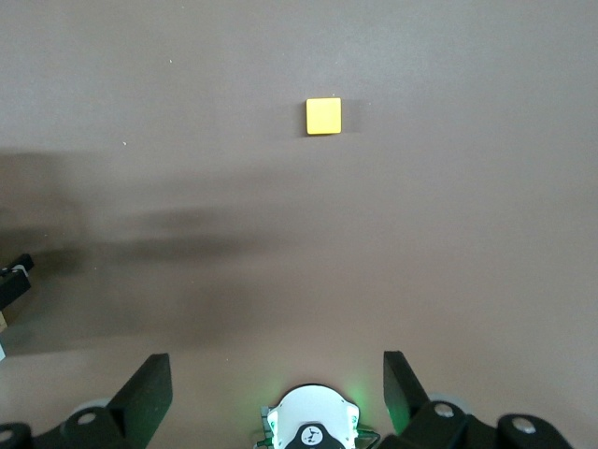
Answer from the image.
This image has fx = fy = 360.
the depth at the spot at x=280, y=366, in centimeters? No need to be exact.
72 centimeters
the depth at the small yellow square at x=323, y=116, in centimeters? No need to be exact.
55 centimeters
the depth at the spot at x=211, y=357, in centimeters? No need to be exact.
71 centimeters
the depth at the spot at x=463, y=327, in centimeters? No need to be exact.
69 centimeters
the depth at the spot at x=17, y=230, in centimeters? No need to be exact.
64 centimeters
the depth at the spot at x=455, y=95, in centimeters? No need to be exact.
56 centimeters
